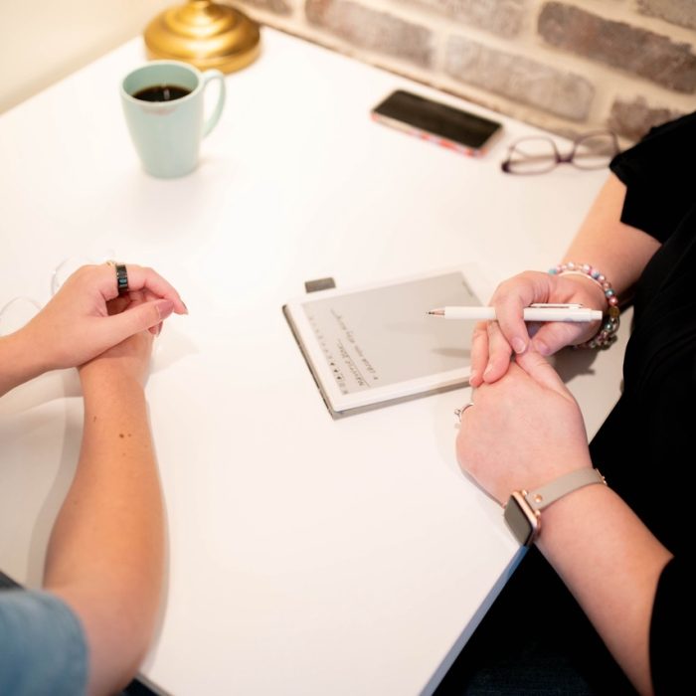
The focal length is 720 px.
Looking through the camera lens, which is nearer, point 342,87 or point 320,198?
point 320,198

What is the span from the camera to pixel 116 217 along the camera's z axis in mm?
917

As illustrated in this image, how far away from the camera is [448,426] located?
72 centimetres

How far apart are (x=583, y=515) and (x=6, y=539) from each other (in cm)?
49

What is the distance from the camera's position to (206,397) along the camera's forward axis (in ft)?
2.38

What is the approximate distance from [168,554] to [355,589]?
0.52 ft

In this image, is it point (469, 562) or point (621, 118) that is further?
point (621, 118)

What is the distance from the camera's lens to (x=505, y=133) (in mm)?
1097

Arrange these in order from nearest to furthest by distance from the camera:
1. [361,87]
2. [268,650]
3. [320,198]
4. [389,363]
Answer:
[268,650], [389,363], [320,198], [361,87]

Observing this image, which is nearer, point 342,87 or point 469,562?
point 469,562

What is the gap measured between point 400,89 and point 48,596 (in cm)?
92

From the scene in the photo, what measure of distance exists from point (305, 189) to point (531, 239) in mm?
308

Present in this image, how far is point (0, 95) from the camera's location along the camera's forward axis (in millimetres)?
1091

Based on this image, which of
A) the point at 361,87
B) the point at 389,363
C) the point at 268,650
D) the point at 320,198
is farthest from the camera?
the point at 361,87

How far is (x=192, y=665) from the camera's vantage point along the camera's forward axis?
0.54 meters

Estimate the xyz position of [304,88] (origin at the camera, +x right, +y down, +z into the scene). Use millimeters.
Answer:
(-70, -418, 1160)

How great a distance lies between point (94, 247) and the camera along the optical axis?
88 cm

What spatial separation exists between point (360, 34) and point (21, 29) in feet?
1.76

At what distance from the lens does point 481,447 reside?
2.19ft

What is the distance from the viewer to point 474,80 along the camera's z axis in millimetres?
1164

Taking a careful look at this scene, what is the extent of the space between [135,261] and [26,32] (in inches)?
19.1

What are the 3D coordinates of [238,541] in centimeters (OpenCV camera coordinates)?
(-9, 17, 61)

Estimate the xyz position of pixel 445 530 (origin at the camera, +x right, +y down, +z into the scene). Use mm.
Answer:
(86, 161, 634)
